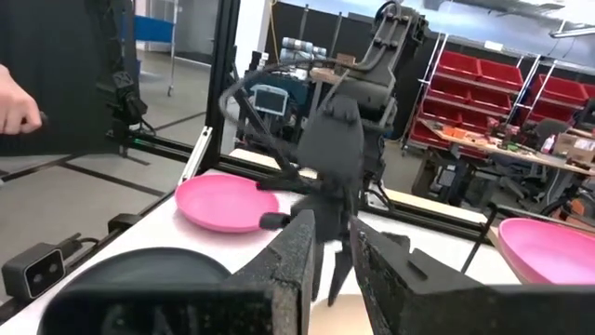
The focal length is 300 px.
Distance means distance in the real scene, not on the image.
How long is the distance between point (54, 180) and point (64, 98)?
598 millimetres

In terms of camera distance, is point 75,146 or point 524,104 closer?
point 75,146

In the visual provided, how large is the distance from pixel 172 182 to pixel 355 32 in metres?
2.940

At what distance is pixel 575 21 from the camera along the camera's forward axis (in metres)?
3.834

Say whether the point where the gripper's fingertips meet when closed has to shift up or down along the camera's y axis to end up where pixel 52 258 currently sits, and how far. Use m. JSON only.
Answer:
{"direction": "down", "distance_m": 0.080}

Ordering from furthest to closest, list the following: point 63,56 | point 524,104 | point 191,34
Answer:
point 191,34
point 524,104
point 63,56

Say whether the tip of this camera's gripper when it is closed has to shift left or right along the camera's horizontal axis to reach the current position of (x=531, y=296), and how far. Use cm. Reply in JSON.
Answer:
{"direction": "right", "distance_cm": 1.7}

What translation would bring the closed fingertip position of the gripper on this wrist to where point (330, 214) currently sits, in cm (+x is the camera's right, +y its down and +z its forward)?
(2.1, 2.6, 19.1)

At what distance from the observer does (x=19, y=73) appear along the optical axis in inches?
71.70

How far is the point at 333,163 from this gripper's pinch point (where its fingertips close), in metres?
0.175

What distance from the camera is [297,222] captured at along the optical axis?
95 mm

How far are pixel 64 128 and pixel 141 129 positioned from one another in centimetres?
189.3

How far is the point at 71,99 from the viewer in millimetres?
2089

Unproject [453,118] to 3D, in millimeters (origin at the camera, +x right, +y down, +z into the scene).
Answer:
(1904, -624, 3699)

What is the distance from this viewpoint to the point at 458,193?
2.734 m

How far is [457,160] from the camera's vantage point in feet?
8.993

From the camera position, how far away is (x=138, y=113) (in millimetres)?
723

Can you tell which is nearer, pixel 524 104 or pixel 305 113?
pixel 305 113

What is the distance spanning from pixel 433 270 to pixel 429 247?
0.597 meters

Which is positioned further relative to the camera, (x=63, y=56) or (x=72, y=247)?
(x=63, y=56)

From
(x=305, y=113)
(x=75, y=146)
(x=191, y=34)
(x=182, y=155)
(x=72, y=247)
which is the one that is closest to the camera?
(x=72, y=247)

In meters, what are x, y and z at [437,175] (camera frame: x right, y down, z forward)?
(1.240, 0.055, 2.688)

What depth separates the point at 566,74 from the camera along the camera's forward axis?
3.577 meters

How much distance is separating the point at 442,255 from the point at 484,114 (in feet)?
12.044

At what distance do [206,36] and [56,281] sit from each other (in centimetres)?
490.3

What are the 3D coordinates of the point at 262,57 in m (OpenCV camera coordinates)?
(-0.325, -1.001, 2.690)

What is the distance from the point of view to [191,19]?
14.790ft
